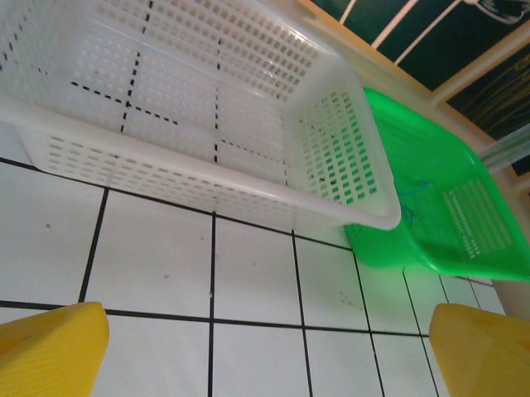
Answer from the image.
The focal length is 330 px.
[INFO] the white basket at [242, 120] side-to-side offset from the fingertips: left 3cm
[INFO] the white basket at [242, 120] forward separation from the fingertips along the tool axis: 34cm
